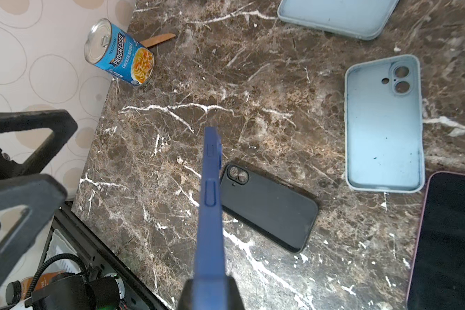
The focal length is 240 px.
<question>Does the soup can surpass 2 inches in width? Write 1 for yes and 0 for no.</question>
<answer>1</answer>
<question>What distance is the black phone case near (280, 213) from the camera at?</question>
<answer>around 13.1 inches</answer>
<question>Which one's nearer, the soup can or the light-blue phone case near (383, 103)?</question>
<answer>the light-blue phone case</answer>
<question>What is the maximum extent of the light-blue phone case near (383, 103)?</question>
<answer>around 6.0 inches</answer>
